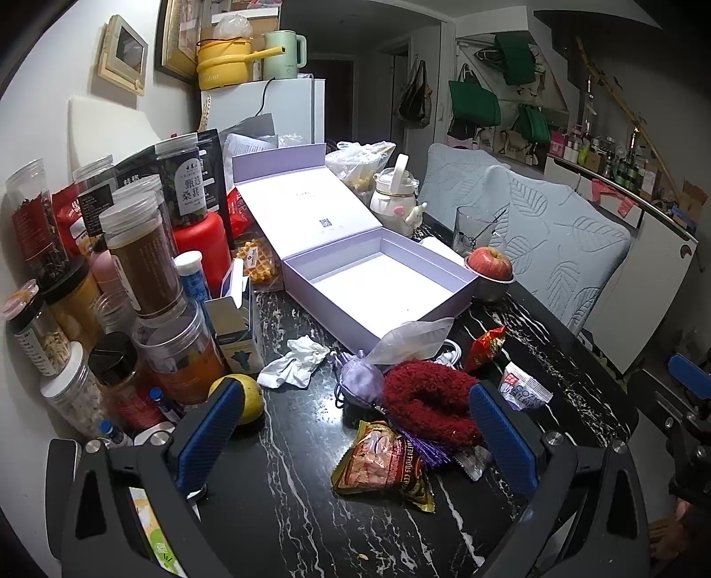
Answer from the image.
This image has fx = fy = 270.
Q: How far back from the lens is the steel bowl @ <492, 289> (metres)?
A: Around 0.404 m
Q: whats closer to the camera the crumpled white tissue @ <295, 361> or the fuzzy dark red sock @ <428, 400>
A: The fuzzy dark red sock
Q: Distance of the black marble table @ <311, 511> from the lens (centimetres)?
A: Around 19.0 cm
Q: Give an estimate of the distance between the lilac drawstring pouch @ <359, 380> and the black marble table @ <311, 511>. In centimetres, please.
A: Around 13.9 cm
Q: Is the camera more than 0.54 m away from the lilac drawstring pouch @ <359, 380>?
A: No
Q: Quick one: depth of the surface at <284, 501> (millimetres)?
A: Around 195 mm
